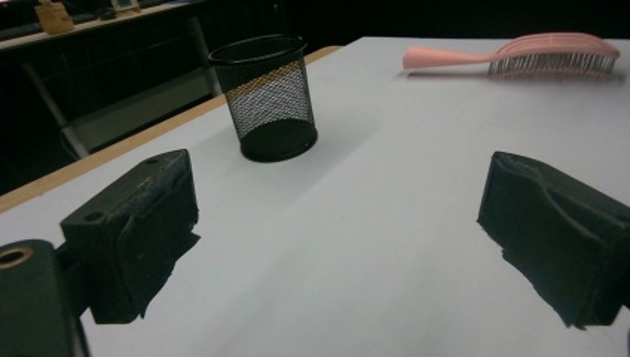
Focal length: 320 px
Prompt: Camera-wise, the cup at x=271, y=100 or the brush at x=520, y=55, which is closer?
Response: the cup

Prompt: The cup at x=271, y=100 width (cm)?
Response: about 7.6 centimeters

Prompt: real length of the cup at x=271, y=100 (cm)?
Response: about 12.7 centimeters

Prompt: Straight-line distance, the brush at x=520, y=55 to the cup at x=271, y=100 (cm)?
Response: about 31.8 centimeters

